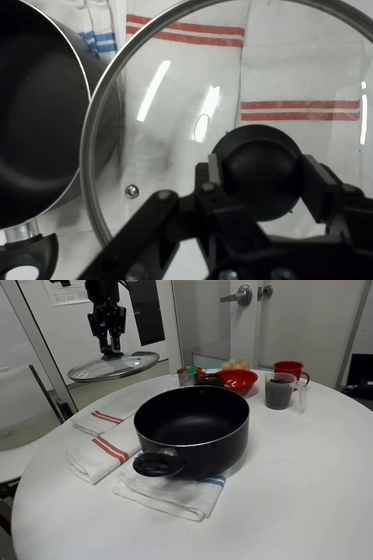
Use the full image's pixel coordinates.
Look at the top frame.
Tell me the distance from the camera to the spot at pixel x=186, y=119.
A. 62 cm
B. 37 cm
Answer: B
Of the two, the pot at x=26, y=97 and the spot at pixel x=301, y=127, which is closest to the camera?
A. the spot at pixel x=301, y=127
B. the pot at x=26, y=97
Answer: A
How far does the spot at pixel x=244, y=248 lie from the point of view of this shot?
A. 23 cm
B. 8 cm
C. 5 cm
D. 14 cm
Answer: B
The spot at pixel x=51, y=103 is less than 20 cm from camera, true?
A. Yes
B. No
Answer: B
